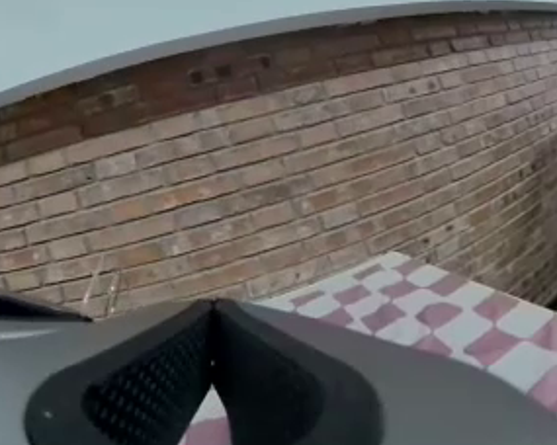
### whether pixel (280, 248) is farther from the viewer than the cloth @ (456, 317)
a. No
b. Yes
b

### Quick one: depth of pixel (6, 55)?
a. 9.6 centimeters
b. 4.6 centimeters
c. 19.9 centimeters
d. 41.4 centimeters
d

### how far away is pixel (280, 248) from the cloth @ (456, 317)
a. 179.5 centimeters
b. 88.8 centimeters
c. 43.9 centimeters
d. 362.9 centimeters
c

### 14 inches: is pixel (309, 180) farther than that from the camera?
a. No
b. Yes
b

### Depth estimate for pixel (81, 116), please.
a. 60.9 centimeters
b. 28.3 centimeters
a

